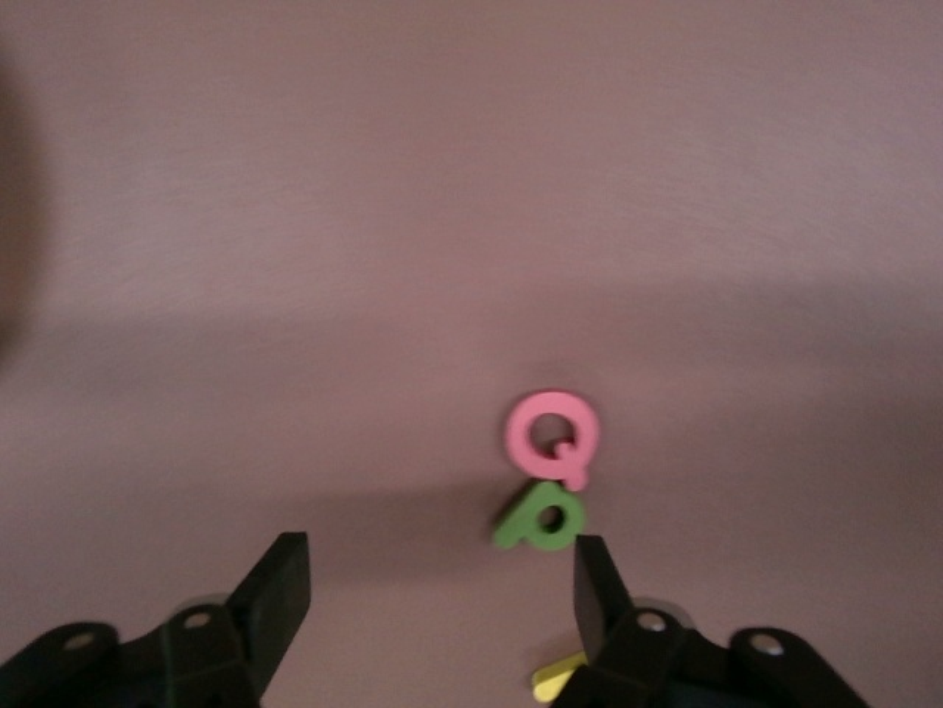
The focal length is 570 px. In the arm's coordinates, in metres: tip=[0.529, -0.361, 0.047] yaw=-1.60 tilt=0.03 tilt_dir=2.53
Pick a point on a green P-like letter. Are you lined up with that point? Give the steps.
Green P-like letter: pixel (541, 515)
Going straight down, the gripper lands at: (451, 508)
Error right in the picture ~ 0.034 m
Error up in the picture ~ -0.003 m
Picture right, in the arm's axes = (cos(yaw), sin(yaw)) = (cos(-1.60), sin(-1.60)) = (-0.029, -1.000)
Picture up, in the arm's axes = (-sin(yaw), cos(yaw)) = (1.000, -0.029)
Move = error right * picture right + error up * picture up = 0.034 * (-0.029, -1.000) + (-0.003) * (1.000, -0.029) = (-0.004, -0.034) m
Target = tip + move = (0.529, -0.361) + (-0.004, -0.034) = (0.525, -0.395) m
Distance to move = sqrt((-0.004)**2 + (-0.034)**2) = 0.034 m
Lined up (within 0.02 m)? 0.034 >= 0.02, so no
